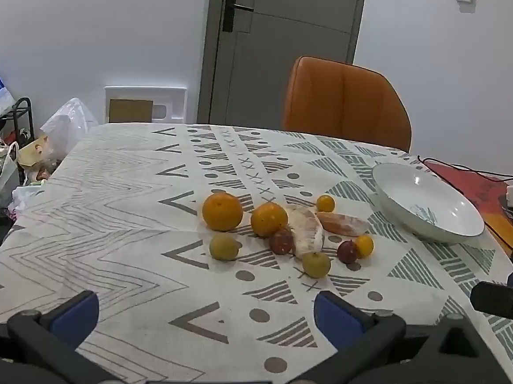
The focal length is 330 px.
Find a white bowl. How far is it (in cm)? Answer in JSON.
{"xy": [430, 207], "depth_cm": 44.9}
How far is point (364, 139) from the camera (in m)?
0.94
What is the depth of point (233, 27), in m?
1.53
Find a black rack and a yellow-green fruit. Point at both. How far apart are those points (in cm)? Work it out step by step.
Black rack: at (22, 108), depth ≈ 157.9 cm
Yellow-green fruit: at (225, 247), depth ≈ 30.5 cm
Gap in the image plane ≈ 125.7 cm
Depth gap = 157.9 - 30.5 = 127.4 cm
Distance = sqrt(gap in the image plane^2 + depth gap^2) = sqrt(125.7^2 + 127.4^2) = 179.0 cm
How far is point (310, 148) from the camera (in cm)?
57.8
